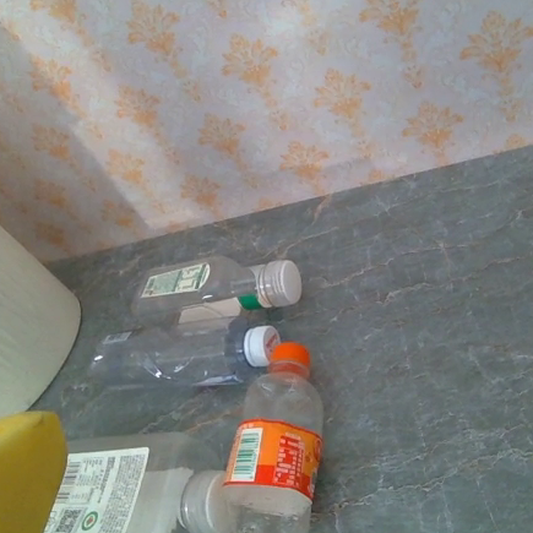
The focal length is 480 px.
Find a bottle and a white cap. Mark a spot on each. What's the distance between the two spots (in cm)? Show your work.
Bottle: at (212, 352), depth: about 38.5 cm
White cap: at (261, 340), depth: about 37.8 cm
Offset in the image plane: about 4.1 cm
Depth offset = 38.5 - 37.8 = 0.7 cm
Straight-line distance = sqrt(offset in the image plane^2 + depth offset^2) = sqrt(4.1^2 + 0.7^2) = 4.2 cm
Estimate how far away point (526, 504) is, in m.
0.27
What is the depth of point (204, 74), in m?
0.47
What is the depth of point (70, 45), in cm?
47.4
